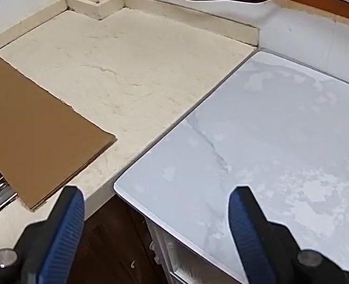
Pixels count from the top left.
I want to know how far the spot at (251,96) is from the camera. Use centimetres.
around 52.1 cm
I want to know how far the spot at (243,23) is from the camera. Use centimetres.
around 59.4 cm
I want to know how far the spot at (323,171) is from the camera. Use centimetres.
around 41.0 cm
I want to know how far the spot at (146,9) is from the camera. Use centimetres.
around 75.4 cm
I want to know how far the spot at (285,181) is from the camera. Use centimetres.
around 40.9 cm
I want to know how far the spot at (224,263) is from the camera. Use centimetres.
around 34.8 cm
